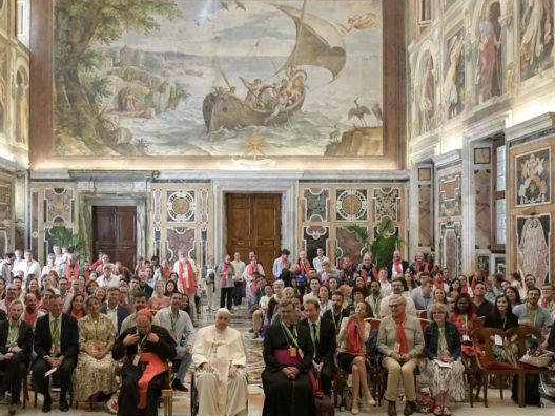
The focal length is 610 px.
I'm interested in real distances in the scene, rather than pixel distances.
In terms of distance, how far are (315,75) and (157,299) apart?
12.8 meters

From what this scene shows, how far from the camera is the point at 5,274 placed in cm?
1362

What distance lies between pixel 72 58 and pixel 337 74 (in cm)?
851

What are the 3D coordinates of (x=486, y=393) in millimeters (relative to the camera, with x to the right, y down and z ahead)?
(2350, 2114, 7052)

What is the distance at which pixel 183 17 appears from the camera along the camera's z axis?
19.4 m

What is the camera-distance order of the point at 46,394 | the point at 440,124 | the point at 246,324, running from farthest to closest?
the point at 440,124
the point at 246,324
the point at 46,394

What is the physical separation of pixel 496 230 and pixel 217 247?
8407 mm

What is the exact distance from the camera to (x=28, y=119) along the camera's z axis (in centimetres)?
1870

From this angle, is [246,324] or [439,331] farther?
[246,324]

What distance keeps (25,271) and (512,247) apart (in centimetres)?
1078

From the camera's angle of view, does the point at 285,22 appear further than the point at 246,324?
Yes

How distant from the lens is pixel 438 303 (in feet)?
23.2

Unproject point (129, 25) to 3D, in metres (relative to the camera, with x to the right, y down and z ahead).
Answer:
(-4.73, -5.80, 19.21)

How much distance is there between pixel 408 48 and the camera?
1972cm

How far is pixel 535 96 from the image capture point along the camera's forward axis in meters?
12.1

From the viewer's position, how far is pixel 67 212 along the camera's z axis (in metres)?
18.6

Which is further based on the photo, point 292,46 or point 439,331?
point 292,46

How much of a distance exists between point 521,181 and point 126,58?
1247 centimetres

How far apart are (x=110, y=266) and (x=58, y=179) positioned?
608 centimetres

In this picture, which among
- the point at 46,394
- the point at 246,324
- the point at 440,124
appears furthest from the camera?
the point at 440,124

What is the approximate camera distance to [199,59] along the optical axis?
19468 millimetres

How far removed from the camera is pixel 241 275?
16.2m

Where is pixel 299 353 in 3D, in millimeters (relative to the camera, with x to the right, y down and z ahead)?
(213, 1501, 6223)
